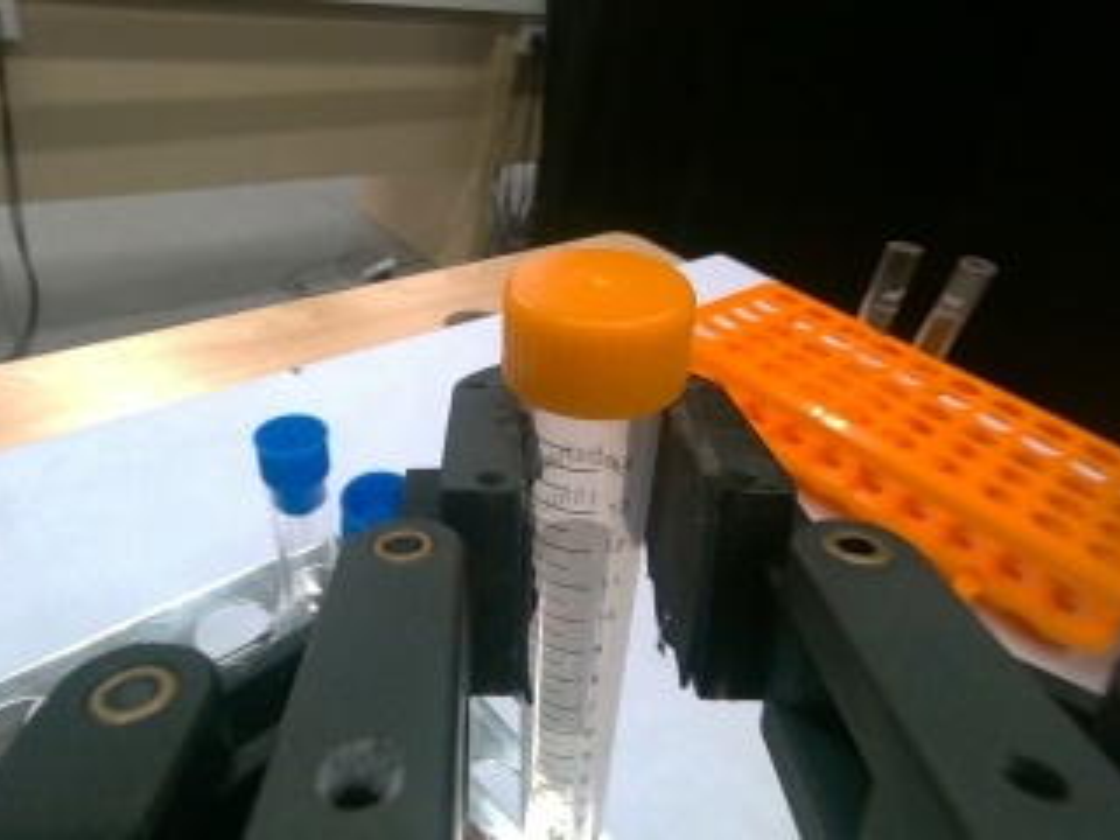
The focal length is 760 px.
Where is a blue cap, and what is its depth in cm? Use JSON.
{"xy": [288, 439], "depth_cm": 16.6}
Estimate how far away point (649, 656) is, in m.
0.289
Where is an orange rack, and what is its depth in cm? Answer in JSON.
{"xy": [1051, 523], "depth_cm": 31.9}
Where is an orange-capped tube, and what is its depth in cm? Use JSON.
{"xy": [610, 376], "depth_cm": 8.7}
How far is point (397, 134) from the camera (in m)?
1.702
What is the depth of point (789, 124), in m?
1.190
